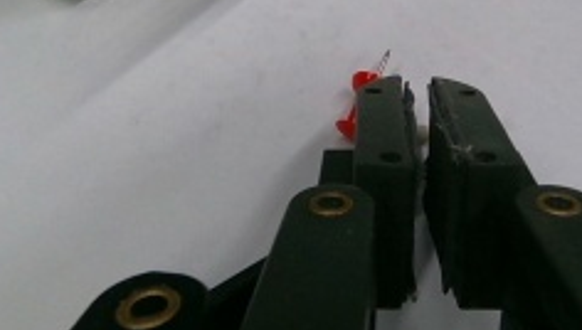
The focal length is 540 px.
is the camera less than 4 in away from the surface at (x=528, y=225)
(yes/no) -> yes
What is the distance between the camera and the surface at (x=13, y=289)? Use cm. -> Looks like 10.2 cm.
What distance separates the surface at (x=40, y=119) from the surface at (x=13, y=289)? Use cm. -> Straight line: 3.4 cm.
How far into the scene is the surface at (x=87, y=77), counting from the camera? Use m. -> Approximately 0.121 m.
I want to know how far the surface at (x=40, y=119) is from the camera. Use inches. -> Around 4.6 in.
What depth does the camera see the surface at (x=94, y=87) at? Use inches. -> Maybe 4.7 in.
